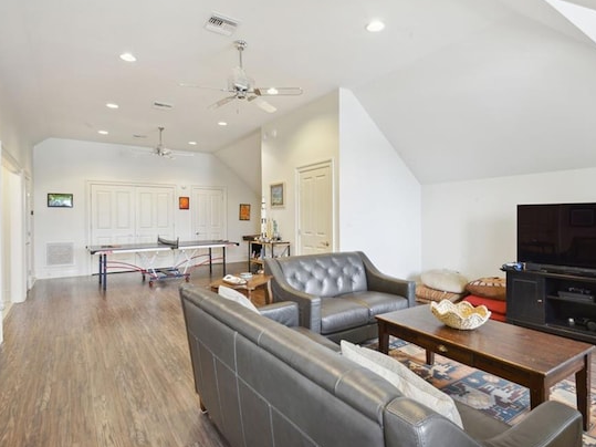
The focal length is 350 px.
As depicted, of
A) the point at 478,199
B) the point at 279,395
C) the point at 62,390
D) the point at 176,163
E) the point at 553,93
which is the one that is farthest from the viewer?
the point at 176,163

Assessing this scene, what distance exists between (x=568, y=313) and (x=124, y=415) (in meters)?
4.24

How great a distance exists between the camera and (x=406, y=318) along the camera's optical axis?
8.58 feet

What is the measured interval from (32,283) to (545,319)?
27.4 feet

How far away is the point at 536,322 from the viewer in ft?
12.1

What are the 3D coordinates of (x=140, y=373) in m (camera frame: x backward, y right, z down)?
(-2.94, -1.30, 1.24)

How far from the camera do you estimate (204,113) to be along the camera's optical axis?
5.93 metres

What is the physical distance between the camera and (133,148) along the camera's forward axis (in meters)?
8.61

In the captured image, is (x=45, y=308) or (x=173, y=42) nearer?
(x=173, y=42)

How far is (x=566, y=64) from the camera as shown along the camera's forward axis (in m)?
3.10

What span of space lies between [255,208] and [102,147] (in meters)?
4.11

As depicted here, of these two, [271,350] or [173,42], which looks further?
[173,42]

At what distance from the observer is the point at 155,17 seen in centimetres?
306

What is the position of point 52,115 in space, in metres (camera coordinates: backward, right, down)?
(-6.00, -4.08, -1.80)

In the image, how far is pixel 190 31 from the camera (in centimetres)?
329

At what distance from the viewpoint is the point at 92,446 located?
2015 mm

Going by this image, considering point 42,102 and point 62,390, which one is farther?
point 42,102

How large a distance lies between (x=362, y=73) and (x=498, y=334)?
325 centimetres

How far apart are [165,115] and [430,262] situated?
16.5 feet

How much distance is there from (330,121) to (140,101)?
2.83 metres

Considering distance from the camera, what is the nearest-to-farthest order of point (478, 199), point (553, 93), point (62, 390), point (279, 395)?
point (279, 395), point (62, 390), point (553, 93), point (478, 199)

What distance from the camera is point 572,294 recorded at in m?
3.49

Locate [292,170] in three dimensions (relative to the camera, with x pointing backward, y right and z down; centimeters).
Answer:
(-580, -9, -86)
